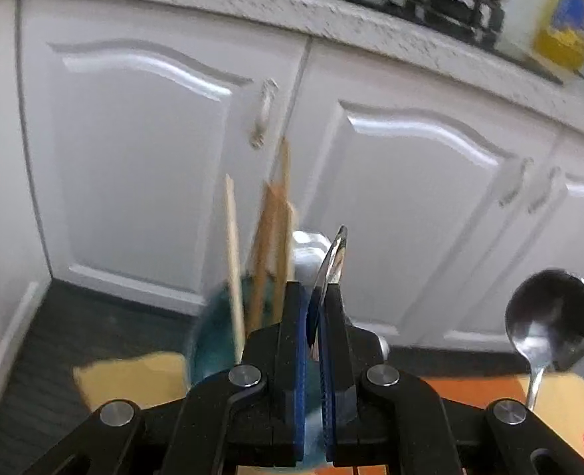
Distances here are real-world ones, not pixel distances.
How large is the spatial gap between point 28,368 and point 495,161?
99.7cm

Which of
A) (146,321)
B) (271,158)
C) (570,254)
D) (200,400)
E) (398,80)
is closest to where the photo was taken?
(200,400)

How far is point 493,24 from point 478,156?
36.8 cm

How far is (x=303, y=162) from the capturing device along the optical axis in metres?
0.624

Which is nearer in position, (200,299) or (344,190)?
(344,190)

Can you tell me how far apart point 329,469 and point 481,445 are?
0.964ft

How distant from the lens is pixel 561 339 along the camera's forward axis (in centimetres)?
14.1

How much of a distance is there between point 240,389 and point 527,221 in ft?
2.531

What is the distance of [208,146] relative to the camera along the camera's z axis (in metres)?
0.607

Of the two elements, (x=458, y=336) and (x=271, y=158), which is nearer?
(x=271, y=158)

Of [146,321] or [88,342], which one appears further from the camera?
[146,321]

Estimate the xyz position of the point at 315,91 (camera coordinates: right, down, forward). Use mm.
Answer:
(32, -201, 542)

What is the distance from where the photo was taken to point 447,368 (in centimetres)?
100.0

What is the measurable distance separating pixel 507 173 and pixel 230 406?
0.679 metres

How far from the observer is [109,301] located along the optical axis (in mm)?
915

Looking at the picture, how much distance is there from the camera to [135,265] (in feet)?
2.649

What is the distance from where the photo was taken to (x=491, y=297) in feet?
2.809

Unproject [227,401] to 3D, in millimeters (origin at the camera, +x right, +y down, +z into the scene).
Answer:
(-13, 32, 75)

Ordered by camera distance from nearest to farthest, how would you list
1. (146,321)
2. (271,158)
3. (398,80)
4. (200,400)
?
(200,400) < (398,80) < (271,158) < (146,321)

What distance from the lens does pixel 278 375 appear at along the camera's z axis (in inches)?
3.27

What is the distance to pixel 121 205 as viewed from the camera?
27.41 inches

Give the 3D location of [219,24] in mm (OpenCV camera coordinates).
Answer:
(-97, -273, 476)

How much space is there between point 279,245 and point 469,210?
1.778 feet
